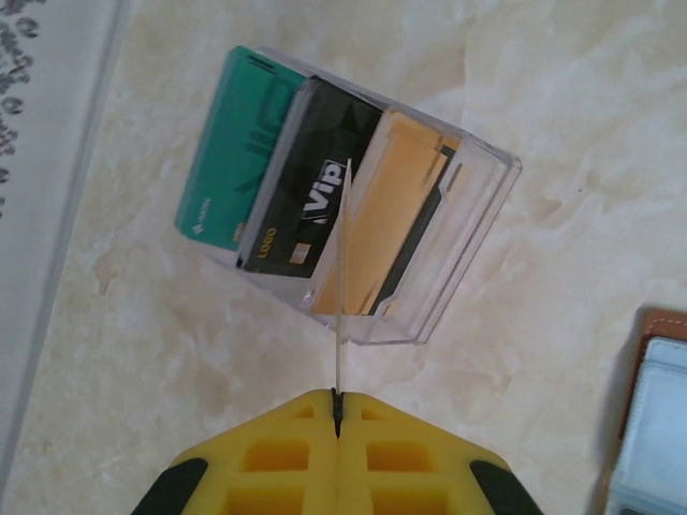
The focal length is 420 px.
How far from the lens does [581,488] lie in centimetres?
19.5

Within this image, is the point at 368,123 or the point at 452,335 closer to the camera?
the point at 368,123

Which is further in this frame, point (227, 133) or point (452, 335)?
point (452, 335)

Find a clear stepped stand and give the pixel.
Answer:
(478, 231)

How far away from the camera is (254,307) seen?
280 mm

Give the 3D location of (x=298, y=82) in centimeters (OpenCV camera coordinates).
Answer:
(-1.7, -8.0, 18.8)

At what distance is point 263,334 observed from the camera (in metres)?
0.279

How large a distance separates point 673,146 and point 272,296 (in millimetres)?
218

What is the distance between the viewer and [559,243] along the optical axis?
192 millimetres

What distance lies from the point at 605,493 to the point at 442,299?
0.371 ft

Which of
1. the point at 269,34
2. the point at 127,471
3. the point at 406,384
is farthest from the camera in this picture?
the point at 127,471

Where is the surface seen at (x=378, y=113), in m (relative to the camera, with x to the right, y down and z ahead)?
(0.019, -0.068, 0.193)

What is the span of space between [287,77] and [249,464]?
16.5 centimetres

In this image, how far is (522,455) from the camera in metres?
0.207

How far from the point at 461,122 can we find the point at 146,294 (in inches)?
10.33

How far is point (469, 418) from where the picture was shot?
218 mm

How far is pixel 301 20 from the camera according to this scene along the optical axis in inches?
9.74

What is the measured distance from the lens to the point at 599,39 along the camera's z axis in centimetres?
17.9
